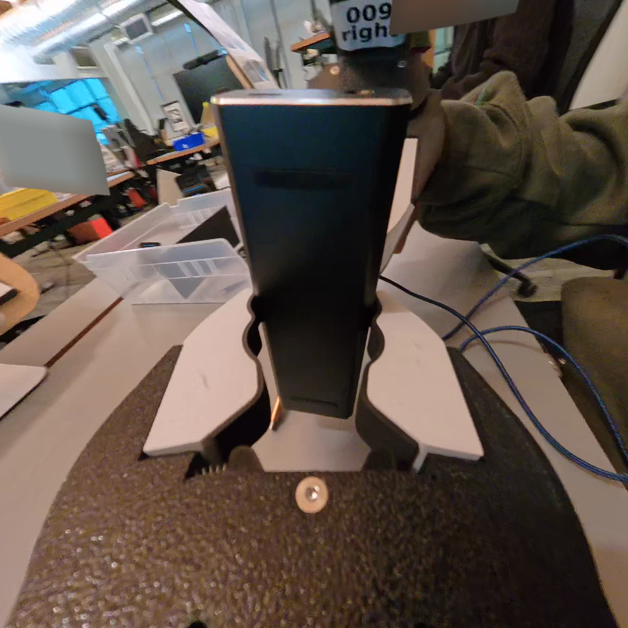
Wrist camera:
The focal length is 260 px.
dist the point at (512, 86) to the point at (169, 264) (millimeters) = 387
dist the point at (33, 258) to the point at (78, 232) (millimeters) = 822
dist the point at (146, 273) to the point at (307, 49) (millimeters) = 2811
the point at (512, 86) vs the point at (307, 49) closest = point at (512, 86)
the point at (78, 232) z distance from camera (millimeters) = 3773
